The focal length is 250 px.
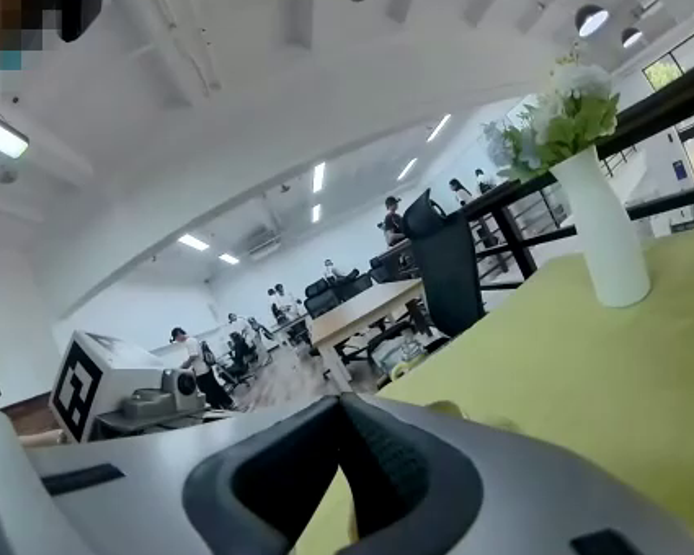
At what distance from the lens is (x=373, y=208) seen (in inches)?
213.25

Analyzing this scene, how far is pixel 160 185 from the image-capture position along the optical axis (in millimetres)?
1995

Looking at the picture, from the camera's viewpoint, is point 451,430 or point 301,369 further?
point 301,369

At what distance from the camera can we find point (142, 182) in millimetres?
1961

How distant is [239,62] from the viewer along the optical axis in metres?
2.009

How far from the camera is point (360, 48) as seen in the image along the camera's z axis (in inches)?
97.33

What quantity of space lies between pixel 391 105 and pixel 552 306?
9.713 ft

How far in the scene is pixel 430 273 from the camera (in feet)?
3.898

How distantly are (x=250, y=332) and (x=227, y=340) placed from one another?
50.8cm

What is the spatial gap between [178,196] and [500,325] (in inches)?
104.00

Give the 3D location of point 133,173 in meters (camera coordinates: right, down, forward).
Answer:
(-2.215, -1.063, 1.939)

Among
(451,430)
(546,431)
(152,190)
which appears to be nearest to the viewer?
(451,430)

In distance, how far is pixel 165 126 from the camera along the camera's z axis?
2.010 meters

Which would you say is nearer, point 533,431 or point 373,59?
point 533,431

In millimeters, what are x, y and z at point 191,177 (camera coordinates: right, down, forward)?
(-1516, -977, 2061)

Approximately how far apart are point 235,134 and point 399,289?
2208mm

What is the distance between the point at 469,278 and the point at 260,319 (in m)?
4.727

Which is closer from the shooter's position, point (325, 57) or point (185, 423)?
point (185, 423)

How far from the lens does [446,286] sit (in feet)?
3.527

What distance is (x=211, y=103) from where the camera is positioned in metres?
2.124

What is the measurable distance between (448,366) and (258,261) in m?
5.145

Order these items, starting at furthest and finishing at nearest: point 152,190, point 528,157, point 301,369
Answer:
point 301,369
point 152,190
point 528,157

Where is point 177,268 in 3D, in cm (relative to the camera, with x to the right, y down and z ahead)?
(-363.1, -17.5, 464.4)
